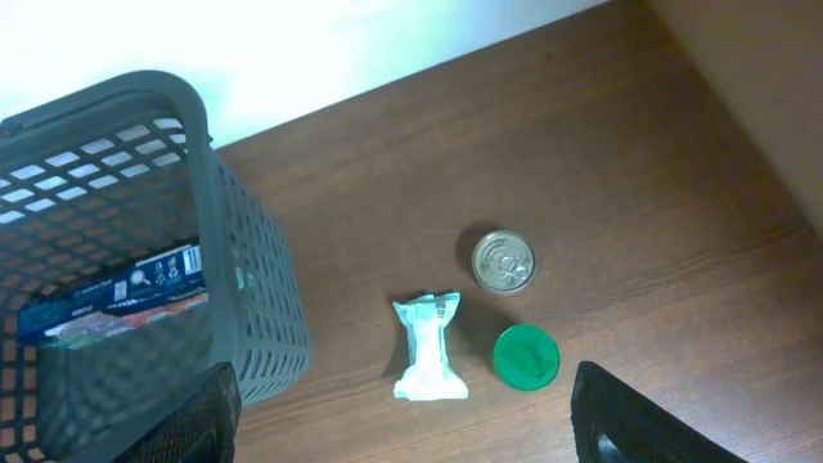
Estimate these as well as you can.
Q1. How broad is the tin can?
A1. Approximately 7.4 cm.

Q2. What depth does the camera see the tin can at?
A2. Approximately 50.1 cm.

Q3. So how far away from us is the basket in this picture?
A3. Approximately 44.5 cm.

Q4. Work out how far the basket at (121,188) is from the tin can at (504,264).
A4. Approximately 43.6 cm.

